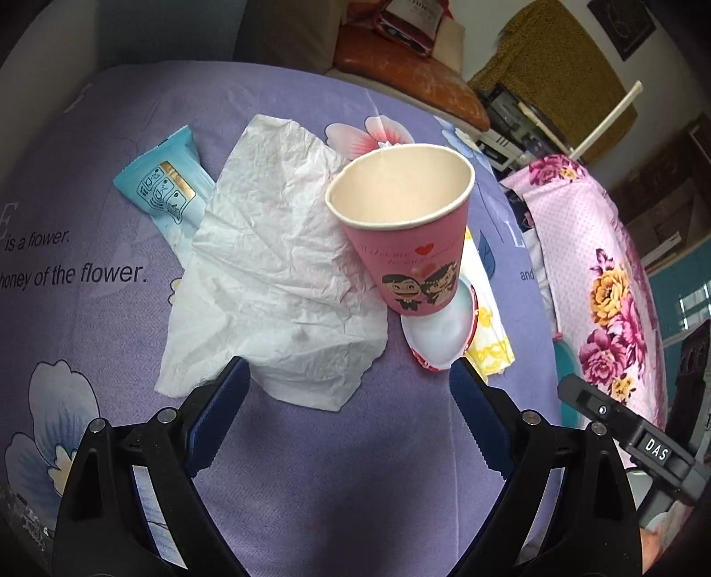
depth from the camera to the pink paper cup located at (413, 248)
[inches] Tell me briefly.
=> Maybe 4.4 inches.
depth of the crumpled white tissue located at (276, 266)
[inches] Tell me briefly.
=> Close to 5.3 inches.
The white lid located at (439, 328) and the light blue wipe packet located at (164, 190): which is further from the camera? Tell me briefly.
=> The farther one is the white lid.
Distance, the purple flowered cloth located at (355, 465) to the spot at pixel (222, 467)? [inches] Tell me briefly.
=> Roughly 3.0 inches.
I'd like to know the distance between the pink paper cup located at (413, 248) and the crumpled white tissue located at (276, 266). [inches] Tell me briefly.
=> Best guess: 2.7 inches.
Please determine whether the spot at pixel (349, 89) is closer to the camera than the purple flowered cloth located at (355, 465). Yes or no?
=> no
